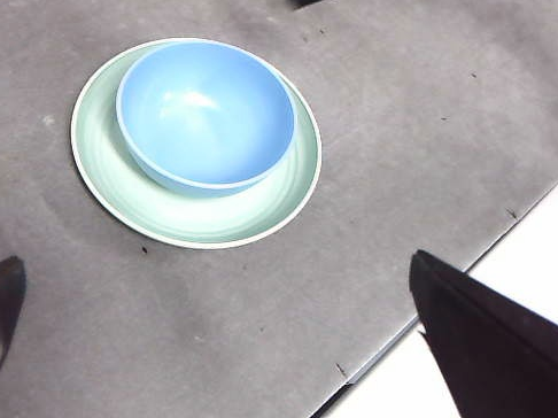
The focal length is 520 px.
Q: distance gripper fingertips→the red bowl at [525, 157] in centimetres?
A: Can't see any red bowl
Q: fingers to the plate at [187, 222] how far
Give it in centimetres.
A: 27.0 cm
